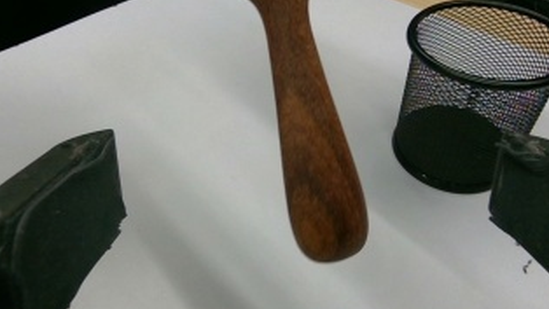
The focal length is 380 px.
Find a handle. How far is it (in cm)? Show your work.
Position in the image: (326, 203)
Endpoints: (280, 134), (338, 122)
Size in pixels = √((338 − 280)² + (134 − 122)²) = 59 px
Actual size ≈ 2.2 cm
Distance = focal length × actual size ÷ size in pixels = 380 × 2.2 ÷ 59 = 14.2 cm
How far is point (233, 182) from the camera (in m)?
0.28
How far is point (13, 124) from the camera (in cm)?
34.5
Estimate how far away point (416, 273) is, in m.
0.22
